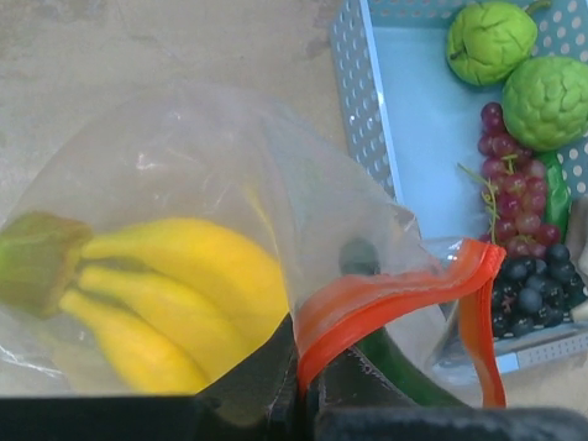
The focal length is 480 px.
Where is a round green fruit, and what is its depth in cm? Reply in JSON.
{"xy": [554, 95], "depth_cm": 35.5}
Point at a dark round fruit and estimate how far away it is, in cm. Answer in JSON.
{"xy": [557, 255], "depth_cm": 37.1}
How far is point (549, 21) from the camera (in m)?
0.42
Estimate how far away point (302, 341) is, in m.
0.11
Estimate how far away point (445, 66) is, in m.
0.43
